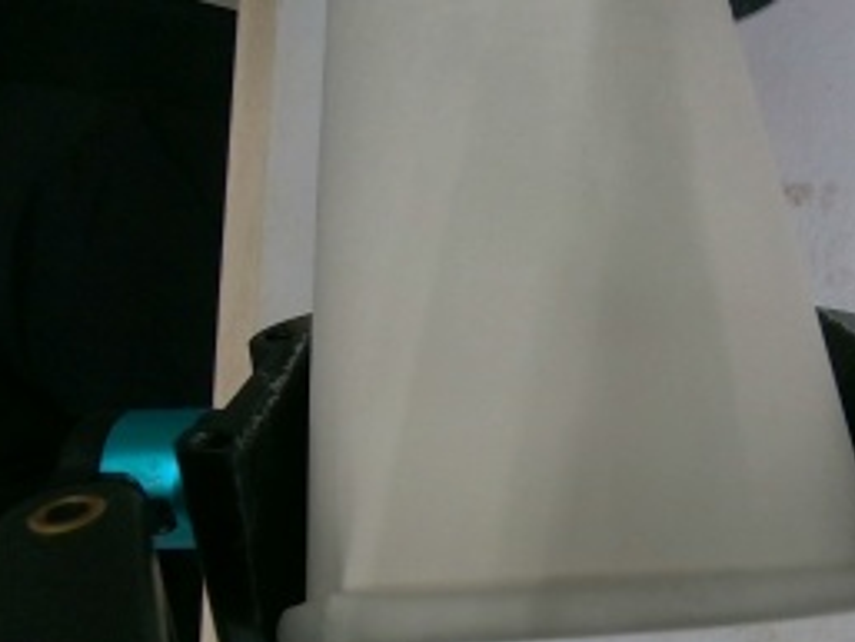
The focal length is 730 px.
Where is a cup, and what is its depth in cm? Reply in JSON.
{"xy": [577, 384], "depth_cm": 8.6}
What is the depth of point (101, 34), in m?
0.412
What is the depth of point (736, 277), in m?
0.092
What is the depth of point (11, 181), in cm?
34.6
